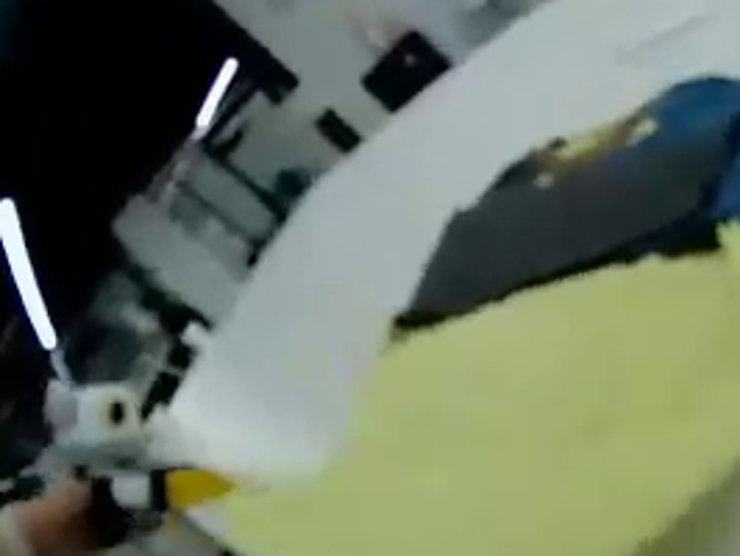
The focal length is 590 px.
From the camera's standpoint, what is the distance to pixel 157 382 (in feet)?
16.992

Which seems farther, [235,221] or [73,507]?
[235,221]

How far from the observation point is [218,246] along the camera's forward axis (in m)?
6.162

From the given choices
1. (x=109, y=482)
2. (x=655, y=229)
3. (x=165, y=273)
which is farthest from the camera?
(x=165, y=273)

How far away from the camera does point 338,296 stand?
2.687ft

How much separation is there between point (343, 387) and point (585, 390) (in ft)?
1.131

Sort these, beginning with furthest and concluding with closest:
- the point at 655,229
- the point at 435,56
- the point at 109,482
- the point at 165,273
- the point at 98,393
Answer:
the point at 165,273, the point at 435,56, the point at 98,393, the point at 109,482, the point at 655,229

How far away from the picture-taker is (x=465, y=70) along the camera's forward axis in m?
1.286

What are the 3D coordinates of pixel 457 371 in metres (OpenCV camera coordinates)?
(0.055, 0.059, 0.363)

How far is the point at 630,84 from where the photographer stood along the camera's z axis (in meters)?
0.498

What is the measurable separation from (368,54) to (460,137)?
2465 millimetres

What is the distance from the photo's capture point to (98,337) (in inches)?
219.03

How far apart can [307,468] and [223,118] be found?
230.91 inches

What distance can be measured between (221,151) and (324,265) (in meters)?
5.529

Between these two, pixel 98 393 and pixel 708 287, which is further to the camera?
pixel 98 393

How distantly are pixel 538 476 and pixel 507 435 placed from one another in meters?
0.041

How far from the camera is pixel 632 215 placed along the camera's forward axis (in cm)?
32.4

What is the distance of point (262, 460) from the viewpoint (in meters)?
0.649

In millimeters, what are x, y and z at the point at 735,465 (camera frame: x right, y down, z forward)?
(130, 69, 174)

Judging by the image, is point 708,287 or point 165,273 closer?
point 708,287

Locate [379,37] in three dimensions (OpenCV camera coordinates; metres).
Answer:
(-0.017, -1.279, 2.974)

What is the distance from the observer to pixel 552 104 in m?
0.633

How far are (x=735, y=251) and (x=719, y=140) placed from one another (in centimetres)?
9.8
